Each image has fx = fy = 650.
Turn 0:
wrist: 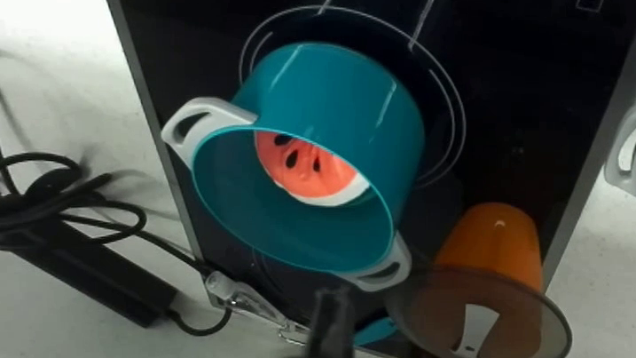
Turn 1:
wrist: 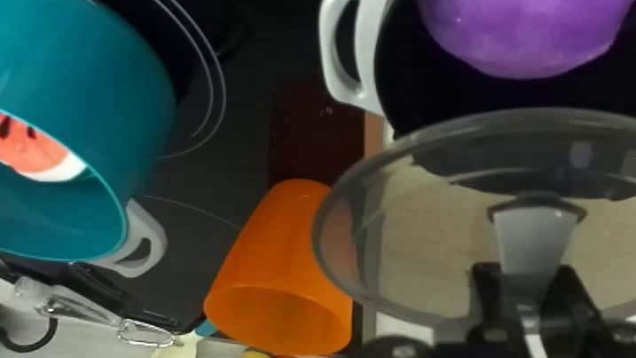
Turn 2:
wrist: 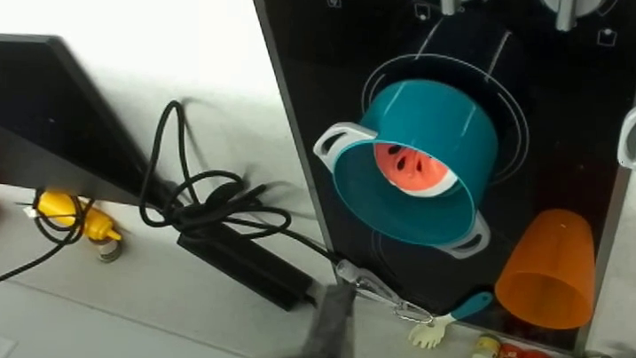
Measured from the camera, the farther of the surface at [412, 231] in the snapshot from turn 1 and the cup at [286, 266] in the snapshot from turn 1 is the cup at [286, 266] in the snapshot from turn 1.
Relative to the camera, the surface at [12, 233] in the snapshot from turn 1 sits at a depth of 344 mm.
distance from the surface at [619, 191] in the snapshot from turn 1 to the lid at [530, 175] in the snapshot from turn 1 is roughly 21 mm
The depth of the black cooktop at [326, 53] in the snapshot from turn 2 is 533 mm.
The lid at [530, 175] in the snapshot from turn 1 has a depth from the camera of 134 mm.
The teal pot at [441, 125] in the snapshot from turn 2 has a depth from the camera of 457 mm.
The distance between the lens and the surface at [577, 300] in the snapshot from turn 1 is 136 mm.
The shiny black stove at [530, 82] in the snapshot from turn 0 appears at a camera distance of 335 mm.
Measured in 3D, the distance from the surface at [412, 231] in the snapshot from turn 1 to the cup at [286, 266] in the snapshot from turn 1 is 176 mm.
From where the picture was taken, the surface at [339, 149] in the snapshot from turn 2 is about 478 mm away.
